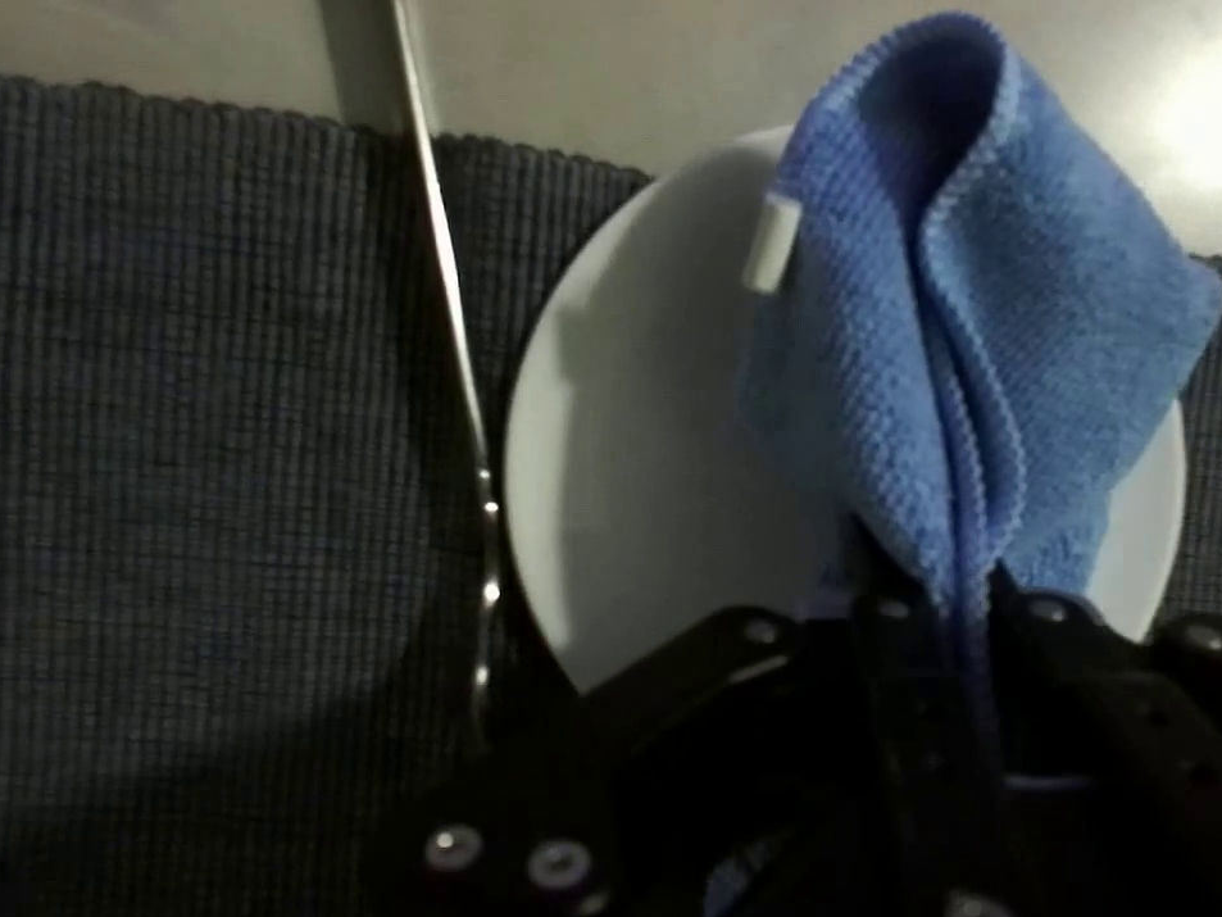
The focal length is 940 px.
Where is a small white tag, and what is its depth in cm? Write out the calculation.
Pixel: (780, 213)
Edge pixels: (758, 293), (785, 198)
Size in the image = sqrt((785 - 758)^2 + (293 - 198)^2) = 99 px
Physical size ≈ 1.4 cm
Distance from the camera = focal length * physical size / size in the image = 940 * 1.4 / 99 = 13.3 cm
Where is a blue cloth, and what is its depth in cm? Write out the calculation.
Pixel: (985, 325)
Edge pixels: (790, 140), (1110, 491)
Size in the image = sqrt((1110 - 790)^2 + (491 - 140)^2) = 475 px
Physical size ≈ 7.6 cm
Distance from the camera = focal length * physical size / size in the image = 940 * 7.6 / 475 = 15.0 cm
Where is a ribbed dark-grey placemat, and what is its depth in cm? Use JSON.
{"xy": [204, 530], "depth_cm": 17.7}
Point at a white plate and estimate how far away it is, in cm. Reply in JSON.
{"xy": [666, 534], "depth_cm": 18.5}
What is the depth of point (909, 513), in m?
0.13
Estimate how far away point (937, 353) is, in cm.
13.8
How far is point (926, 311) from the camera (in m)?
0.14
